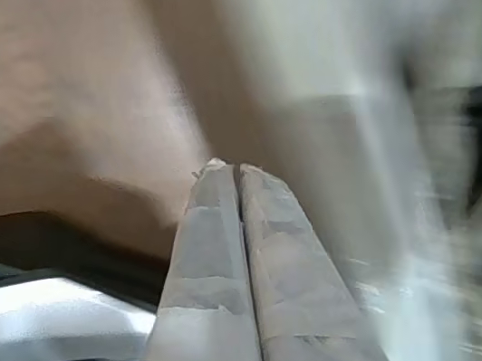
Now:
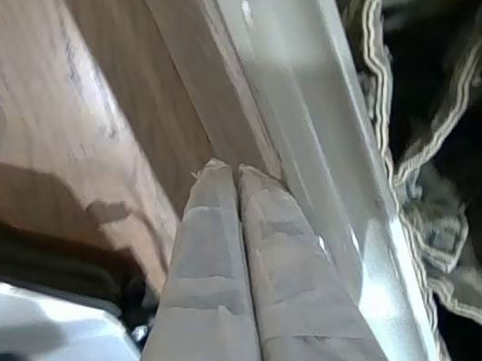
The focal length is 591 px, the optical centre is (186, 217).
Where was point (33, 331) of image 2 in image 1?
[121, 340]
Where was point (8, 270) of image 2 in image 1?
[104, 281]
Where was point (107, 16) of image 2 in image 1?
[210, 48]
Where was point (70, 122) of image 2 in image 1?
[166, 145]
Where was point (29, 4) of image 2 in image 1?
[138, 34]
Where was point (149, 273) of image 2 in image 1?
hidden
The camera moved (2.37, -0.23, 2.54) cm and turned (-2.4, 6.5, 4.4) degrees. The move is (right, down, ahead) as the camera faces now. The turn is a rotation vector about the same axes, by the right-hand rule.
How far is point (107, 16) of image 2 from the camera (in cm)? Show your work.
Match in image 1: (210, 48)
Lens distortion: small
Corrected for the turn = (210, 48) rotated by (2.4, -6.5, -4.4) degrees = (129, 22)
Disparity in x = 129 - 107 = 22 px
Pixels from centre = 129 - 186 = -57 px
Depth = (focal length * move right - pixels from centre * move ahead) / disparity = (591 * 2.37 - (-57) * 2.54) / 22 = (1400.67 - (-144.78)) / 22 = 1545.45 / 22 = 70.2 cm
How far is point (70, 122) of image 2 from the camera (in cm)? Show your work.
Match in image 1: (166, 145)
Lens distortion: small
Corrected for the turn = (166, 145) rotated by (2.4, -6.5, -4.4) degrees = (92, 123)
Disparity in x = 92 - 70 = 22 px
Pixels from centre = 92 - 186 = -94 px
Depth = (focal length * move right - pixels from centre * move ahead) / disparity = (591 * 2.37 - (-94) * 2.54) / 22 = (1400.67 - (-238.76)) / 22 = 1639.43 / 22 = 74.5 cm
